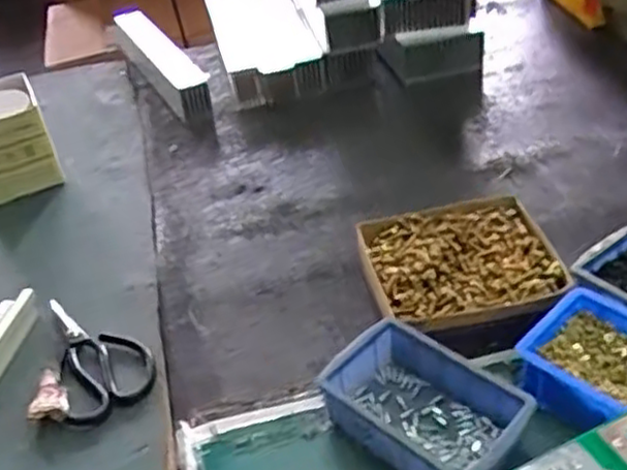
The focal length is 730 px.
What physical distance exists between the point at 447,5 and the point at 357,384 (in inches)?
24.55

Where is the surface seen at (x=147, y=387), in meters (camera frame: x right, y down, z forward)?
(-0.145, 0.133, 0.638)

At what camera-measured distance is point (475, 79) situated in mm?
1035

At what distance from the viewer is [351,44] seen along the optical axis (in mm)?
1049

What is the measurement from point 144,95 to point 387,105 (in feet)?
1.210

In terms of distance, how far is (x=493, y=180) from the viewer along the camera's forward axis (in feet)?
2.792

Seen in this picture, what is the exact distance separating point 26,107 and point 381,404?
55.4 cm

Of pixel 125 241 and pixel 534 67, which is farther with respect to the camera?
pixel 534 67

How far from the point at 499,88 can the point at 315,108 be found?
25.7 centimetres

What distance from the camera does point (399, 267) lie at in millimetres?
688

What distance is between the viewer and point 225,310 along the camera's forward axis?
0.717 meters

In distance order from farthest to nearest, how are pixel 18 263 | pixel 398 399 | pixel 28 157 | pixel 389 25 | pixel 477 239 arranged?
pixel 389 25
pixel 28 157
pixel 18 263
pixel 477 239
pixel 398 399

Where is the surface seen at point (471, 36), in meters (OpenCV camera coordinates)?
(0.230, -0.288, 1.072)

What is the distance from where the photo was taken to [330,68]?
1.046 meters

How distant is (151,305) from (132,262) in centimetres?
6.3

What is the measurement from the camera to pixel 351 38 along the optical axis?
1054mm

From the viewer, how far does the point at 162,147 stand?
0.980 m

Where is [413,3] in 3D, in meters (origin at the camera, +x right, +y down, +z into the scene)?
(0.137, -0.316, 1.005)

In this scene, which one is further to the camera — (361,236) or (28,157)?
(28,157)

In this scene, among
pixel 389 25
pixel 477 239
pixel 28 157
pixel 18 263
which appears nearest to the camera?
pixel 477 239

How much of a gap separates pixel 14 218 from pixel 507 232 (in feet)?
1.928

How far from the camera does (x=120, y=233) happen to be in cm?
82.1

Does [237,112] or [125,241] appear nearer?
[125,241]
